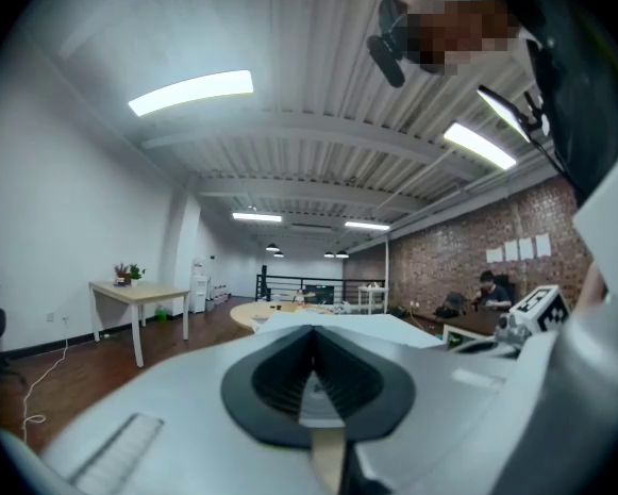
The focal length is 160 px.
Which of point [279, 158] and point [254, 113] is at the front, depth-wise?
point [254, 113]

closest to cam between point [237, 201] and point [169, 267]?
point [169, 267]

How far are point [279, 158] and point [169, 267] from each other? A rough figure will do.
2.8 meters

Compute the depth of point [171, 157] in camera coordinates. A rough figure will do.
2.1 meters

